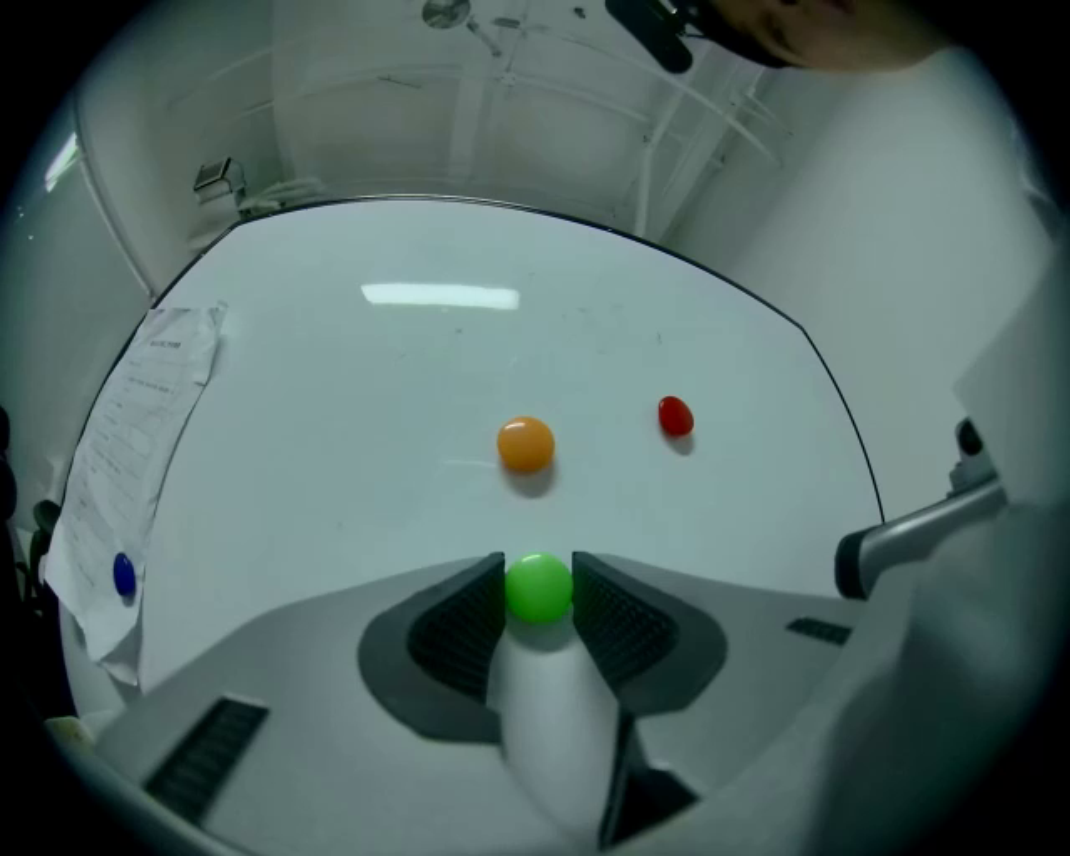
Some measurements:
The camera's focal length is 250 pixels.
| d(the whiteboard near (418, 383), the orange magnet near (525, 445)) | 7 centimeters |
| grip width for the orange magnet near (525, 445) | 3 centimeters |
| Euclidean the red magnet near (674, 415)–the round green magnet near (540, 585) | 13 centimeters |
